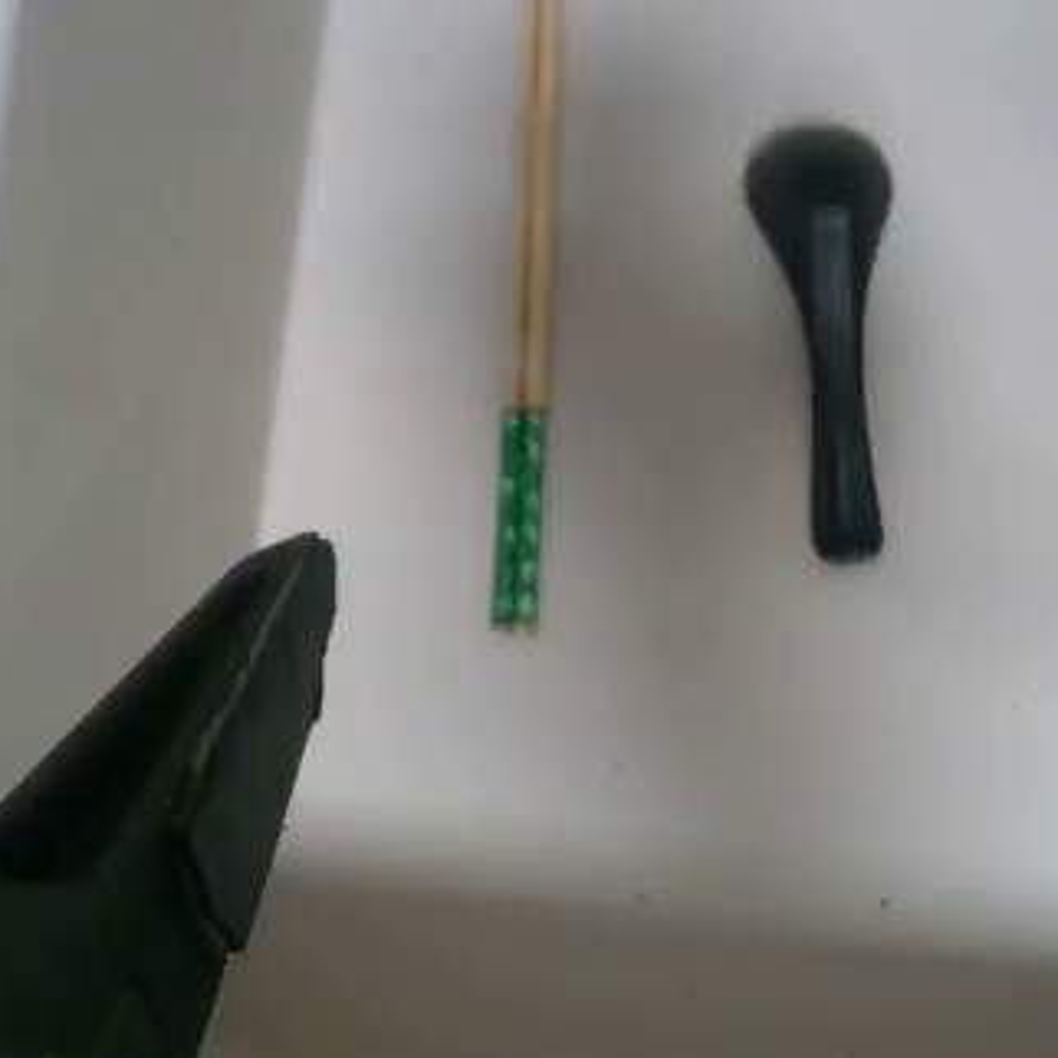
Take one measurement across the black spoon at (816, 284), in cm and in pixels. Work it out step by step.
Real size ≈ 13.6 cm
Edges: (816, 126), (816, 550)
Size in the image = 550 - 126 = 424 px
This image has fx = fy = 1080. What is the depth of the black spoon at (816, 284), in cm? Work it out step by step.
Distance from the camera = focal length * real size / size in the image = 1080 * 13.6 / 424 = 34.6 cm
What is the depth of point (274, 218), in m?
0.353
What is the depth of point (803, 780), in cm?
34.1
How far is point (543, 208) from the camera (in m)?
0.360
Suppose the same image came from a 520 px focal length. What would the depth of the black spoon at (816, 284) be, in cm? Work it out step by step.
Distance from the camera = focal length * real size / size in the image = 520 * 13.6 / 424 = 16.7 cm
